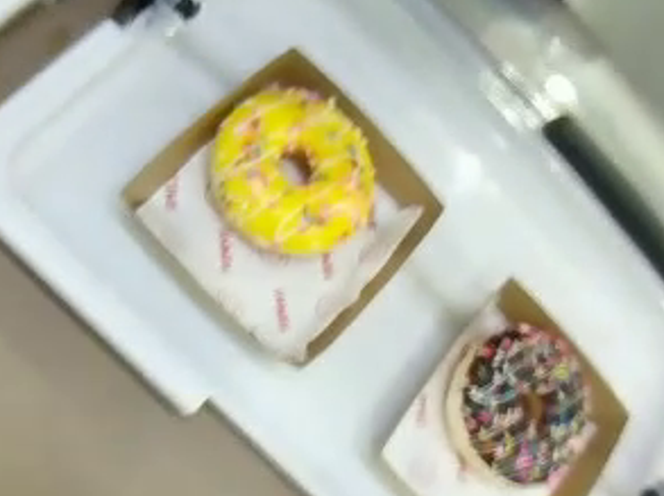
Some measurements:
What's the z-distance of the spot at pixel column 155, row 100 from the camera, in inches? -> 17.4 in
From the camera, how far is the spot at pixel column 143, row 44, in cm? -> 44.2 cm
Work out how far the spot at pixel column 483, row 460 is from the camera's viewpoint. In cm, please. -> 45.6 cm
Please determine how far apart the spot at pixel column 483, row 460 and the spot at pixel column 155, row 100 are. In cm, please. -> 27.4 cm
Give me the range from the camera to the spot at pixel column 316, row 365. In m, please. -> 0.451 m
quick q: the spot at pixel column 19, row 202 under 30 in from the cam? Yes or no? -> yes
